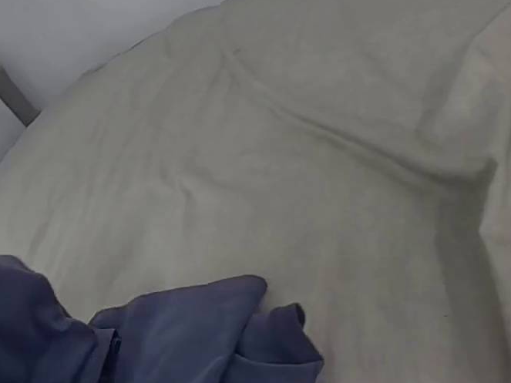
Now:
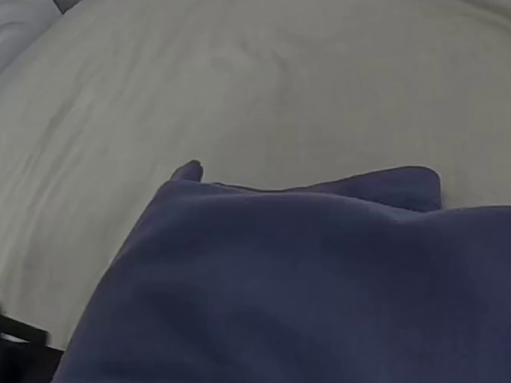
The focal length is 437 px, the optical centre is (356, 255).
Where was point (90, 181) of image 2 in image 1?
[69, 296]
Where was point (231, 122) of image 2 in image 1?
[157, 245]
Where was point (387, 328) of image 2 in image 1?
[217, 372]
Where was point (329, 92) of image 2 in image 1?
[216, 216]
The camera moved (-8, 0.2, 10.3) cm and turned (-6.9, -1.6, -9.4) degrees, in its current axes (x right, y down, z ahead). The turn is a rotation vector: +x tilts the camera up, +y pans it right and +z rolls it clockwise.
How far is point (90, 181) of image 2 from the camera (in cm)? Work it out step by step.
Same point in image 1: (69, 296)
Lens distortion: too large to triangulate
Estimated depth ≈ 28.1 cm
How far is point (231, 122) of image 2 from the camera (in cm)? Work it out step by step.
Same point in image 1: (157, 245)
Lens distortion: too large to triangulate
Estimated depth ≈ 25.5 cm
